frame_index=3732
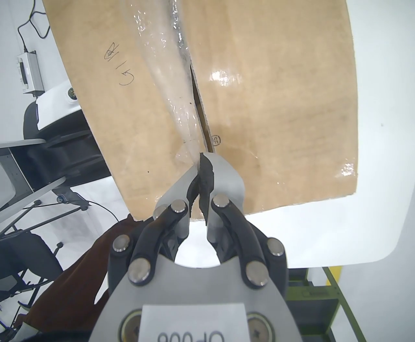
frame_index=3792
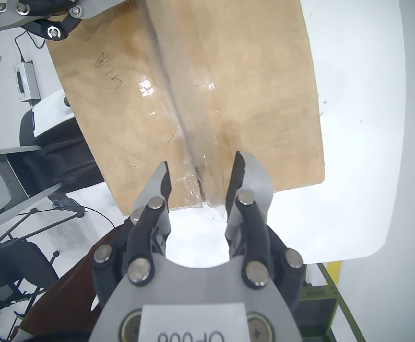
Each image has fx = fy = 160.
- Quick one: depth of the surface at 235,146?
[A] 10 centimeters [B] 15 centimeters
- B
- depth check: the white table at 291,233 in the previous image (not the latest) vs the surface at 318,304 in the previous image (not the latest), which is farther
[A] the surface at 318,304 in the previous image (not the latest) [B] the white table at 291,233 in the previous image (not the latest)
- A
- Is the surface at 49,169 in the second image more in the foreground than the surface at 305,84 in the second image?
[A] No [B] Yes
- A
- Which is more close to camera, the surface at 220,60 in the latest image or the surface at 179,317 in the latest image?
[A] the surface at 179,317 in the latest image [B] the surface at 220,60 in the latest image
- A
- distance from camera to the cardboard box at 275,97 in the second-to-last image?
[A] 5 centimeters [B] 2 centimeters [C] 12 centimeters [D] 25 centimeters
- C
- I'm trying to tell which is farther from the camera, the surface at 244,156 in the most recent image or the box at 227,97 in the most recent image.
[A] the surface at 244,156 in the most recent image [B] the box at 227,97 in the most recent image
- B
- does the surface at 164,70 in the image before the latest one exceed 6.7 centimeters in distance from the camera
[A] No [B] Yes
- B
